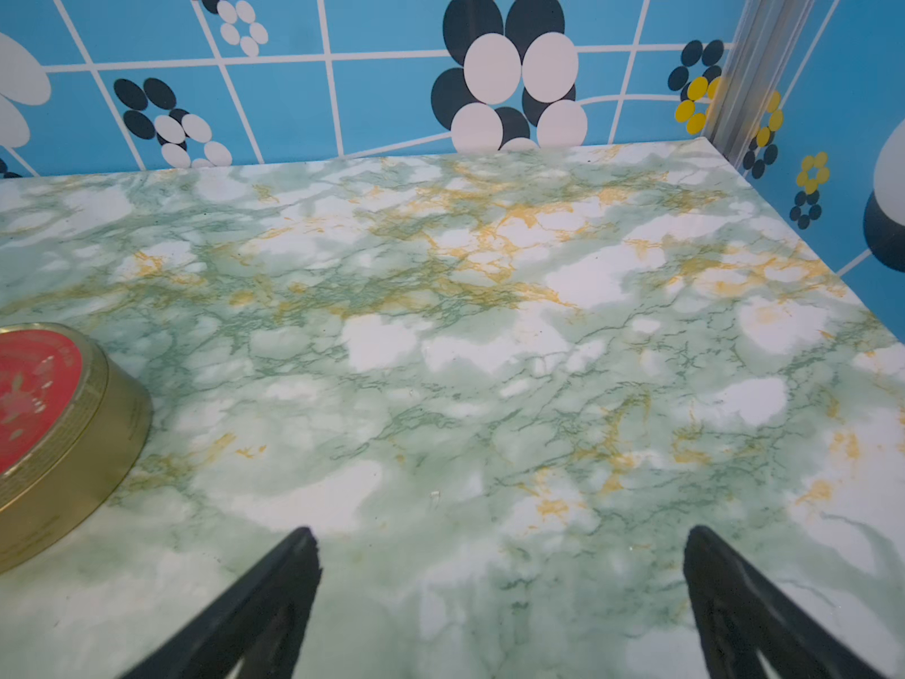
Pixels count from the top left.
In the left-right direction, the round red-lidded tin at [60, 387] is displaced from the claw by 18 cm to the left.
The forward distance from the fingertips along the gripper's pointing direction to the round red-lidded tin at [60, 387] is 7 cm.
